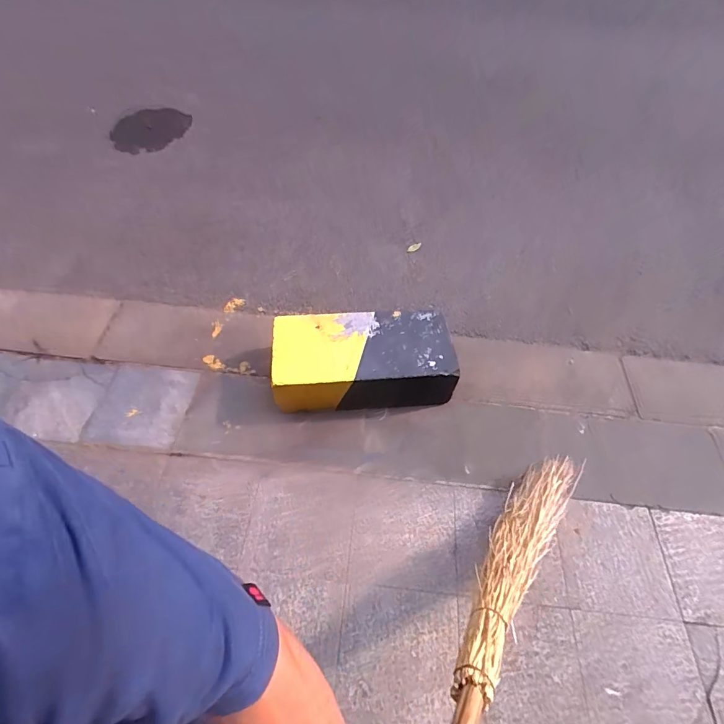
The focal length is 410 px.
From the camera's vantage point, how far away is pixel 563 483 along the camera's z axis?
114.9 cm

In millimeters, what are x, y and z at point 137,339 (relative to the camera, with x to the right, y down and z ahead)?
(-851, -86, 1546)

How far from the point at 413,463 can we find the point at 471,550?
0.289m

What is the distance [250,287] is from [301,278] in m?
0.230

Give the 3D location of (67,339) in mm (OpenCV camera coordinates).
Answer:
(-1152, -88, 1589)

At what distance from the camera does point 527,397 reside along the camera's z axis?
1.463 m

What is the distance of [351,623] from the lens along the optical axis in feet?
3.381

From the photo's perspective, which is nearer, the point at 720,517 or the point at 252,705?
the point at 252,705

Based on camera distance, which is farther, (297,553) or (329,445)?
(329,445)

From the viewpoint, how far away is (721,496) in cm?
129.7

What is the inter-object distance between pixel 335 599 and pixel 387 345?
749mm

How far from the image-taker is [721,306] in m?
1.707

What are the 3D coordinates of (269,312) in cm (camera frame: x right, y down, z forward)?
(-37.8, -20.5, 167.0)

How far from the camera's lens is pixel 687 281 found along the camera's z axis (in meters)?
1.771

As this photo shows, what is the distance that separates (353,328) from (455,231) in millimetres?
871

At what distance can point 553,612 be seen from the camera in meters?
1.075

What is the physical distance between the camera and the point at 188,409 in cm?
136.1

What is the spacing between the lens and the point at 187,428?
52.12 inches

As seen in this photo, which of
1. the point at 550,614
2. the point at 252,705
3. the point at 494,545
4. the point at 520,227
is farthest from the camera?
the point at 520,227

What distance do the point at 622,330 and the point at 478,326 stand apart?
22.69 inches

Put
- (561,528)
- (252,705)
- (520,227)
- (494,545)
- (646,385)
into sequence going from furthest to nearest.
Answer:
(520,227) > (646,385) > (561,528) > (494,545) > (252,705)

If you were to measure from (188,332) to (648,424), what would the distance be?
170.8 centimetres

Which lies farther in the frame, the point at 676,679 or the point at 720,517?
the point at 720,517
